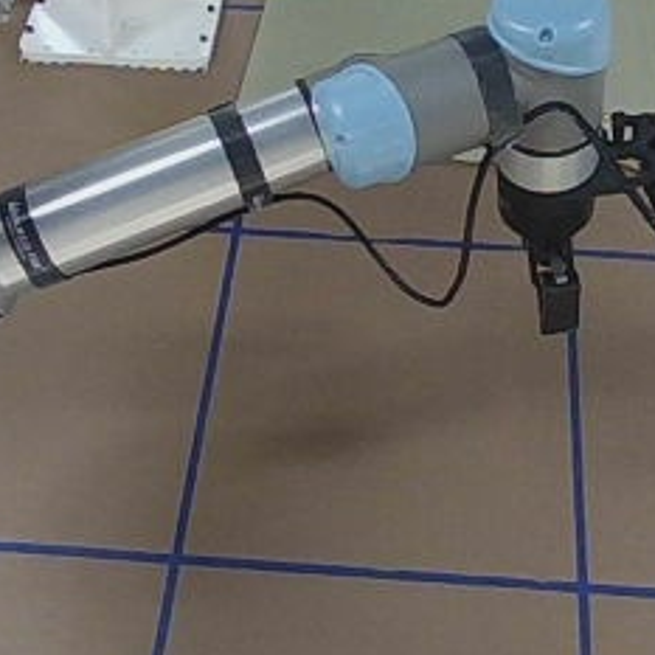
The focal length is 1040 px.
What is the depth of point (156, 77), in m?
1.401
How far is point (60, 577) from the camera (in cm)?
101.0
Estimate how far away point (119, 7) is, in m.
1.391
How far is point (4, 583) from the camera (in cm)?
100.8
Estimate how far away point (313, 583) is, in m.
1.008
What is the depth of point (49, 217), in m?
0.736
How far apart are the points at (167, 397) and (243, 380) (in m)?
0.083
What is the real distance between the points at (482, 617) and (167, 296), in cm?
50.0
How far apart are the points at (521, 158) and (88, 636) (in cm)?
62.2
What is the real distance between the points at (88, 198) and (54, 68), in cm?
73.4
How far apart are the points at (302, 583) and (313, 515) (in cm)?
7.1
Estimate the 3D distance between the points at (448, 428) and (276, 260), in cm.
29.3
